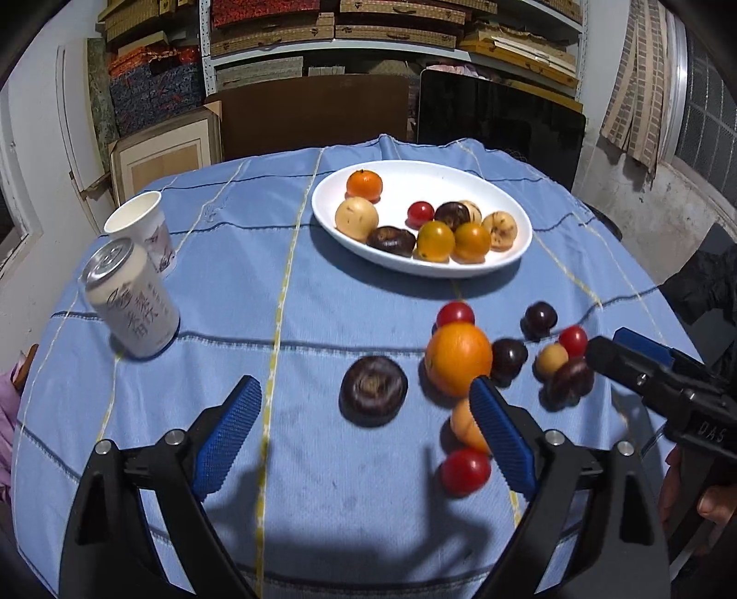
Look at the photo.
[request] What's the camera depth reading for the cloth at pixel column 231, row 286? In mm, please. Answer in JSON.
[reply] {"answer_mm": 248}
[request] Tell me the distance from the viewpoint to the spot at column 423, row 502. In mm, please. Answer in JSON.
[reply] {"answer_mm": 135}
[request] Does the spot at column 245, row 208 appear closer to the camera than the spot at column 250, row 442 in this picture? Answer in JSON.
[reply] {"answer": false}
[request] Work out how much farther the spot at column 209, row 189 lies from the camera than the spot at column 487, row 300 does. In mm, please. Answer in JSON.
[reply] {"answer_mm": 165}
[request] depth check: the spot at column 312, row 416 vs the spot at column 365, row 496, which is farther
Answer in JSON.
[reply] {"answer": "spot at column 312, row 416"}
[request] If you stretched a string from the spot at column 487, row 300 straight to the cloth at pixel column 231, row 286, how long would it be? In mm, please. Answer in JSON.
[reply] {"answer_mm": 240}
